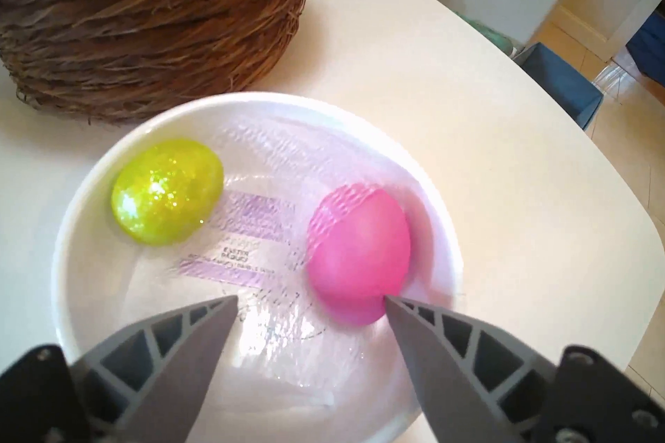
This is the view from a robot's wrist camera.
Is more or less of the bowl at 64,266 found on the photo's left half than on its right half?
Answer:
More
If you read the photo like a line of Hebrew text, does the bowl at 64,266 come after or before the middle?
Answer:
After
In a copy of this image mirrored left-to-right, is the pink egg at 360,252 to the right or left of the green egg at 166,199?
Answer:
Left
